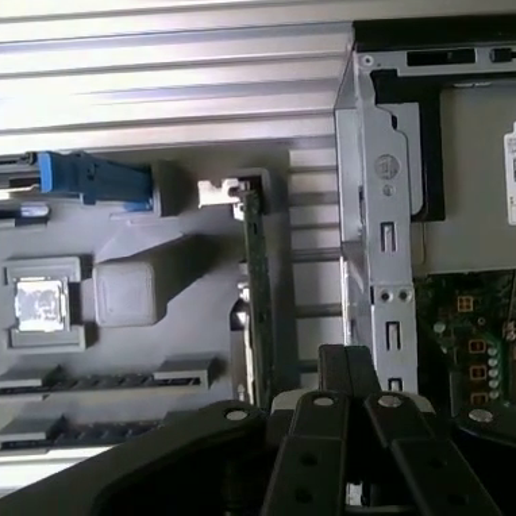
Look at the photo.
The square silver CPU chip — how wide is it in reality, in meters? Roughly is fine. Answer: 0.04 m
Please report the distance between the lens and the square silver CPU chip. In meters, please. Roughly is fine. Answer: 0.36 m
